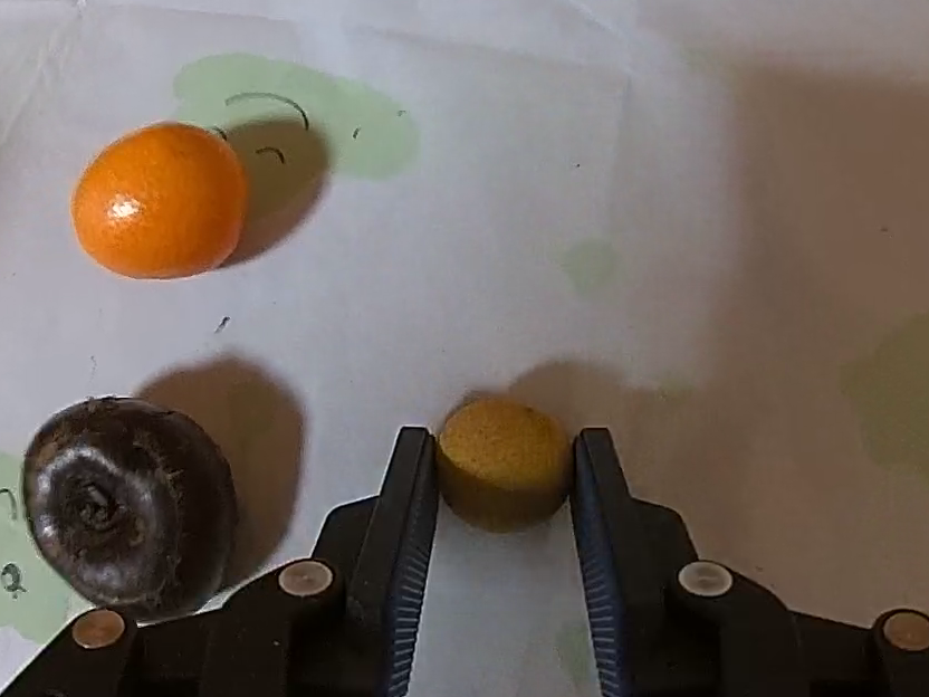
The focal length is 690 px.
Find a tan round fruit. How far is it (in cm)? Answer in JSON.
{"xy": [507, 455], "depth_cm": 11.3}
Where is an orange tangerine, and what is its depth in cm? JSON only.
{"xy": [160, 203], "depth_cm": 12.5}
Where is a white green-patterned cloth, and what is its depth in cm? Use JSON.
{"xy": [725, 87], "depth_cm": 16.6}
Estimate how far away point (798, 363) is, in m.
0.14
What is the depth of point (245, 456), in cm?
13.2
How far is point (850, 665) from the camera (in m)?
0.06
